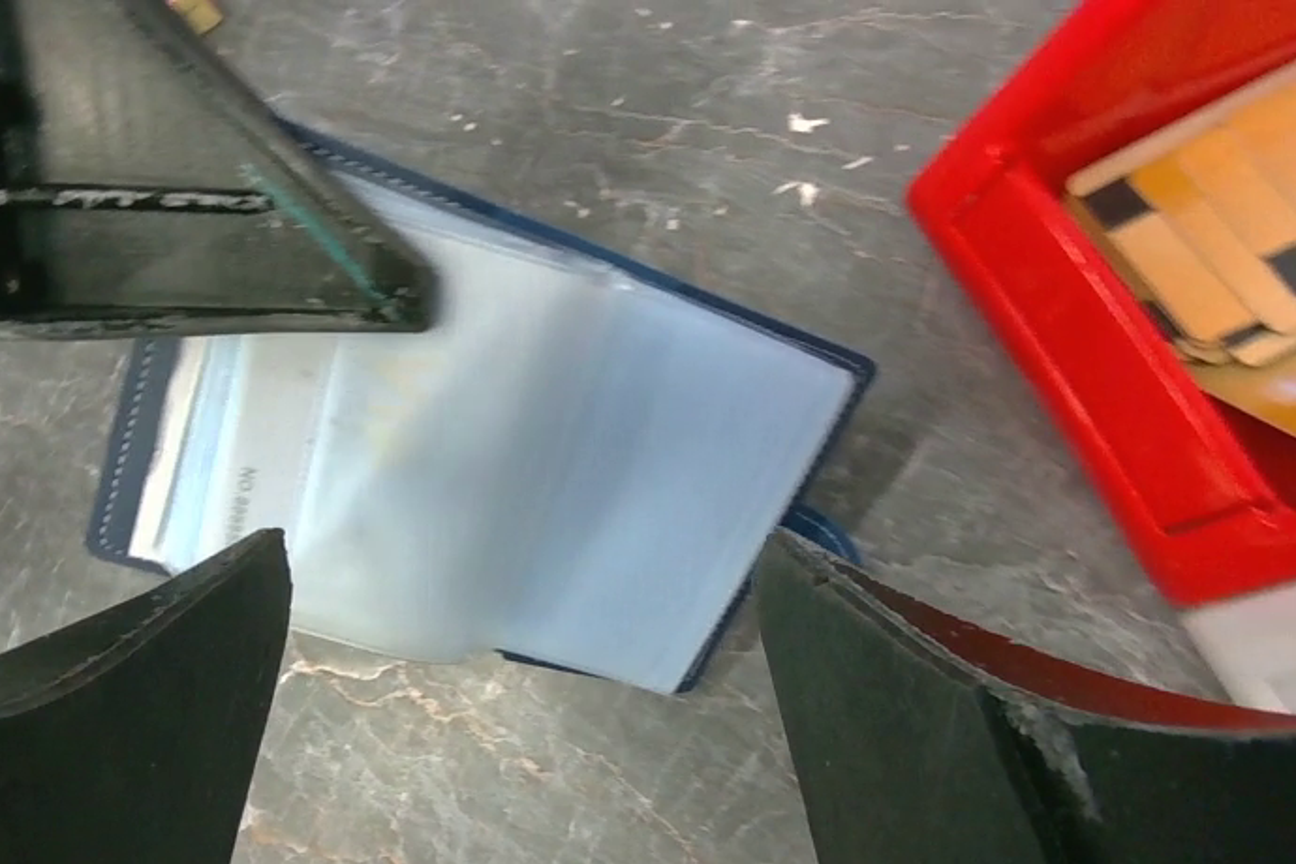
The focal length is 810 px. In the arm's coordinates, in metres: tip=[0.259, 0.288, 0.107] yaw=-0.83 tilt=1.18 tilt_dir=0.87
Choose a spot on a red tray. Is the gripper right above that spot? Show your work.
Red tray: pixel (1210, 479)
Going straight down, the gripper lands at: (578, 573)
Gap right in the image ≈ 0.132 m
Gap up in the image ≈ 0.016 m
Image right, in the arm's axes = (cos(yaw), sin(yaw)) = (cos(-0.83), sin(-0.83)) = (0.675, -0.738)
Image up, in the arm's axes = (-sin(yaw), cos(yaw)) = (0.738, 0.675)
Move = gap right × image right + gap up × image up = 0.132 × (0.675, -0.738) + 0.016 × (0.738, 0.675) = (0.101, -0.087) m
New position = tip + move = (0.259, 0.288) + (0.101, -0.087) = (0.360, 0.201) m
Distance to move = √(0.101² + (-0.087)²) = 0.133 m
Lined up (within 0.02 m)? 0.133 ≥ 0.02, so no
